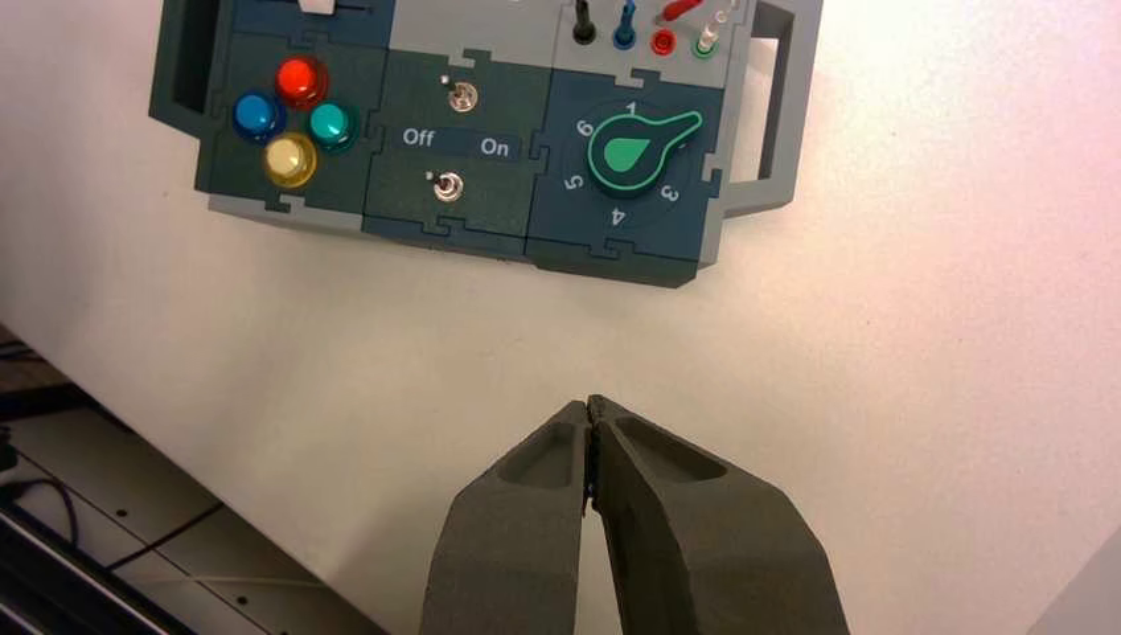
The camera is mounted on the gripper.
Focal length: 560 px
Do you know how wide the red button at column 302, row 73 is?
2.8 centimetres
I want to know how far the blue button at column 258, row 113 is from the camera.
32.8 centimetres
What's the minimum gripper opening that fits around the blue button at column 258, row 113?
2.9 centimetres
